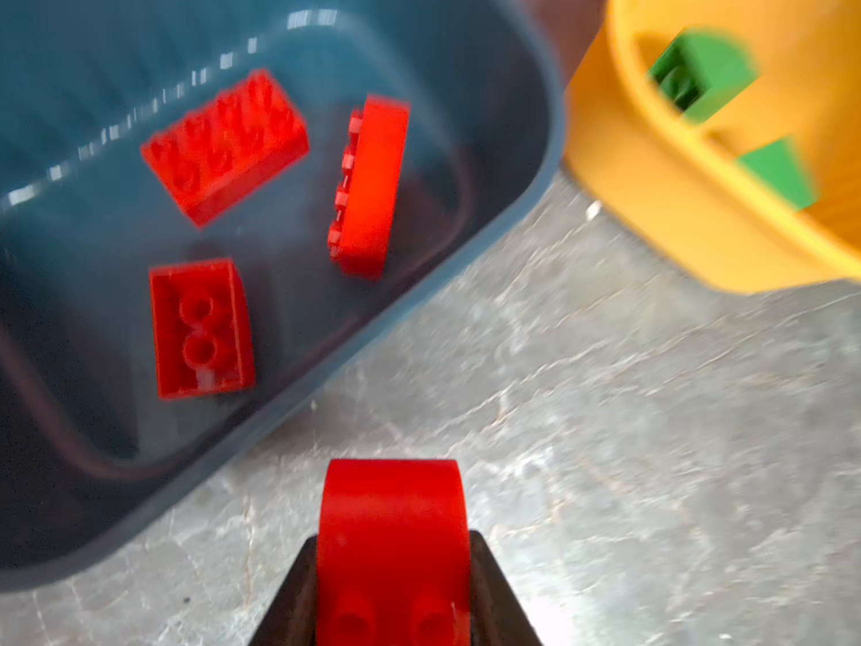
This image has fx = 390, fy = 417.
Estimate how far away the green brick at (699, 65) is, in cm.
18.3
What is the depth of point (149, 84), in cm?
17.6
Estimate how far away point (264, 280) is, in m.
0.179
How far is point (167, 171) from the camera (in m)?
0.162
